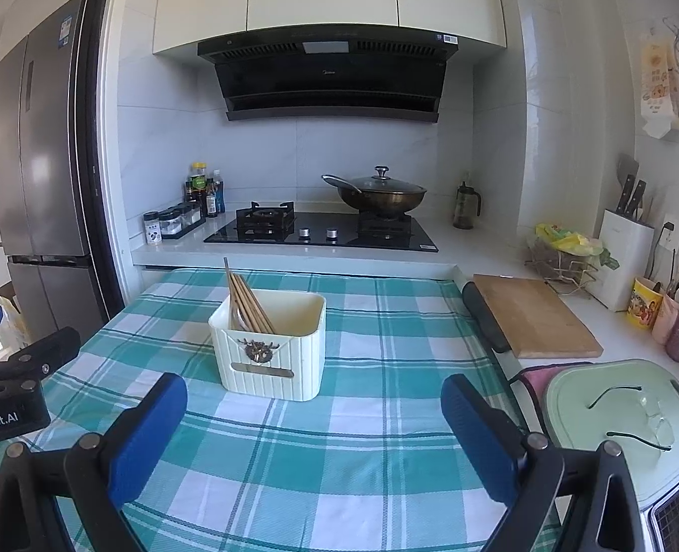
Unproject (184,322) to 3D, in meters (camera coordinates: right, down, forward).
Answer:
(-0.344, 0.102, 0.622)

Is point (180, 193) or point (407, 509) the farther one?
point (180, 193)

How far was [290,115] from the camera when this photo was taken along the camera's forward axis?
115.2 centimetres

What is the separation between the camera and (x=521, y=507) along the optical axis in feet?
0.160

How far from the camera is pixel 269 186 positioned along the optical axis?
135.2 centimetres

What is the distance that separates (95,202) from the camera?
728 mm

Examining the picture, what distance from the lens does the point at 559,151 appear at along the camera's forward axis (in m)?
0.748

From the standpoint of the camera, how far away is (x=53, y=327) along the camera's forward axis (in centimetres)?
100.2

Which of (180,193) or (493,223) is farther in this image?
(180,193)

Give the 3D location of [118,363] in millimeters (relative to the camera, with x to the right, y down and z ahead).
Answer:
(-422, 169, 465)

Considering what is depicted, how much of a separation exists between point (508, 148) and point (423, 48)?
1.469ft

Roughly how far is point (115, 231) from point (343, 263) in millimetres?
727

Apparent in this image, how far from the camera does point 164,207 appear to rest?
1.061 meters

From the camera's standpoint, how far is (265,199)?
137.7 centimetres

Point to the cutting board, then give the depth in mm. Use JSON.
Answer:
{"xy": [532, 314], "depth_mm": 546}

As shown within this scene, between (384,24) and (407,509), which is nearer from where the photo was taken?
(407,509)

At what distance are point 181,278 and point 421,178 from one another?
1057mm

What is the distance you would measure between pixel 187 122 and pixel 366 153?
817mm
